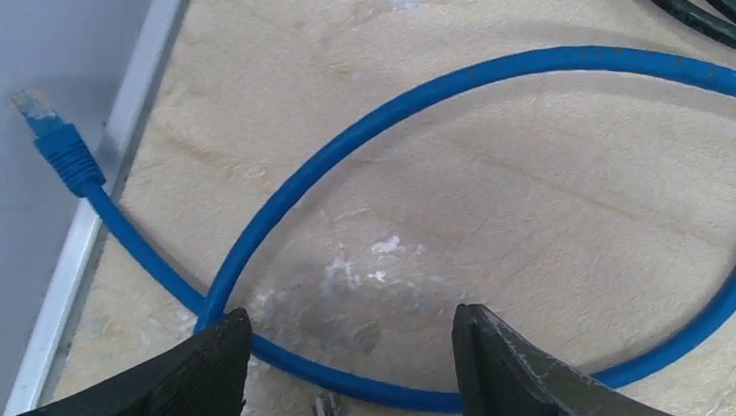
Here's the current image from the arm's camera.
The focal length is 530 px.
Question: Tell me the distance from the viewpoint to the spot at <184, 86>. Report lengths in cm. Digits only.
Answer: 17.5

Question: From the camera, how far is the spot at <550, 379>? Report lengths in cm. Digits only.
Answer: 9.0

Question: Not the pixel distance, the real one: how far is the spot at <188, 53> from the spot at <610, 160>? Report lengths in cm. Digits only.
Answer: 13.9

Question: Checking: how far is the spot at <650, 345> from my camera right now? Report lengths in cm. Digits only.
Answer: 15.0

Question: Tell me the distance between the camera and the spot at <610, 160>. Report lengths in cm. Digits only.
Answer: 15.8

